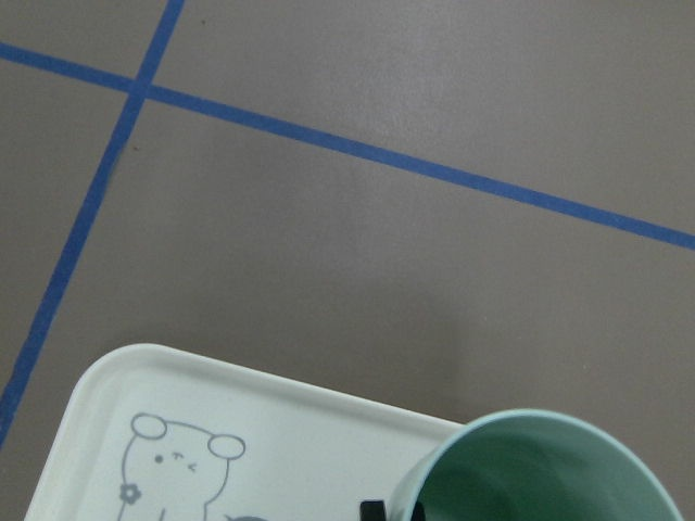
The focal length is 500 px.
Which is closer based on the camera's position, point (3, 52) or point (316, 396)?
point (316, 396)

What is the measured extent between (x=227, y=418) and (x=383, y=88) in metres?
0.22

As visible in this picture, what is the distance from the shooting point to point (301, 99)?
316 millimetres

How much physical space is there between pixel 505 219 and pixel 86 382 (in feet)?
0.84

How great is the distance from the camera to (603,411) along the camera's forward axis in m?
0.29

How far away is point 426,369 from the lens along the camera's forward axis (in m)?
0.29

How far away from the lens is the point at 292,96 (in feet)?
1.04

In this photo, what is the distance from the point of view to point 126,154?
0.971ft

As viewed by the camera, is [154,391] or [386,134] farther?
[386,134]

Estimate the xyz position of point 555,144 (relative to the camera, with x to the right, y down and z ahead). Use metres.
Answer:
(0.136, -0.075, 0.329)

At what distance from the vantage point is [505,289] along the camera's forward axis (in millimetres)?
304

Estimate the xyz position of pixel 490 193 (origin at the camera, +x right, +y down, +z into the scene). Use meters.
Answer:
(0.090, -0.041, 0.316)

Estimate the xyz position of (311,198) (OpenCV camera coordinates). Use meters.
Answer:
(-0.022, -0.037, 0.303)

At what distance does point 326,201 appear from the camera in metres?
0.30

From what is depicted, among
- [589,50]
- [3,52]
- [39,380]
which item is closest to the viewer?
[39,380]

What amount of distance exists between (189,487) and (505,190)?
0.25m

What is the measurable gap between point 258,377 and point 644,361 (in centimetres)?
23.1

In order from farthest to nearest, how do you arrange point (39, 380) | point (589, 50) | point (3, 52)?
point (589, 50) > point (3, 52) > point (39, 380)

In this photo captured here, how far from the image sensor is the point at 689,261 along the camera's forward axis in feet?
1.06

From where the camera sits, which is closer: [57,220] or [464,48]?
[57,220]

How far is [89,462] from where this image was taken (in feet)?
0.83

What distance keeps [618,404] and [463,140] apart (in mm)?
186

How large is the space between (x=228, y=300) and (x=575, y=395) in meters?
0.21
